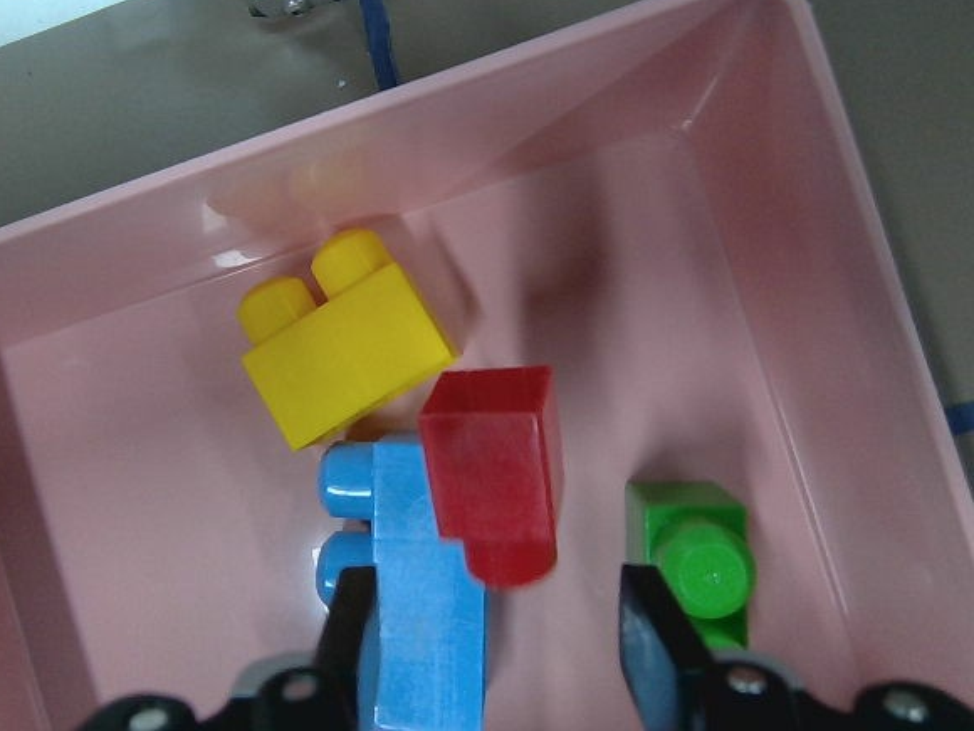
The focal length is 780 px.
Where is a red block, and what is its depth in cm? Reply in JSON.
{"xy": [487, 469], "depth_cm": 18.5}
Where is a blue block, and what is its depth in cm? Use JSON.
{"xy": [429, 599], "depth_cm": 25.8}
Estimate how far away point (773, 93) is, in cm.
20.2
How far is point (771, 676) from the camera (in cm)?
11.1
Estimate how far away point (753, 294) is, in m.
0.267
